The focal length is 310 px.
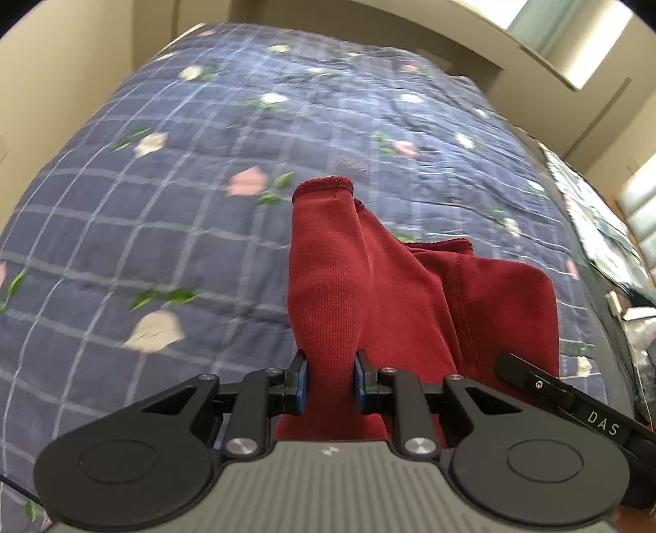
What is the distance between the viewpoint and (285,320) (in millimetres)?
284

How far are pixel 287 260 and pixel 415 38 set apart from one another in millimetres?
1888

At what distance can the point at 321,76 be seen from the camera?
1.869 ft

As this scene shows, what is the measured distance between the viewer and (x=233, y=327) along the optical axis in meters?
0.263

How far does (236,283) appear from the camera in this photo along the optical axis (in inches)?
11.15

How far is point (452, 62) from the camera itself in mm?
1521

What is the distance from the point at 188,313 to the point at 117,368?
0.086 metres

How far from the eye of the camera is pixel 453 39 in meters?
1.005

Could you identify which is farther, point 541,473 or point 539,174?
point 539,174

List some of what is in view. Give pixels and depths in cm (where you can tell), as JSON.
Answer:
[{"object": "quilt", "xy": [164, 213], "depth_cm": 29.3}, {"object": "red garment", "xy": [410, 295]}]

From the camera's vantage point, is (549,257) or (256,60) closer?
(549,257)

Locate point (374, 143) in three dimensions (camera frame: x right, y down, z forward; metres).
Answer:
(0.072, -0.239, 0.475)

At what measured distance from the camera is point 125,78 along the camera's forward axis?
1.074 m

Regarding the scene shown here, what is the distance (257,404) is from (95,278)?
0.268m

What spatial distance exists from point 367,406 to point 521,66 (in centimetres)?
177.0

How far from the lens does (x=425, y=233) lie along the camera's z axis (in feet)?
1.301

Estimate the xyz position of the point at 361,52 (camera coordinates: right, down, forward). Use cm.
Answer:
(9.1, -71.7, 74.0)
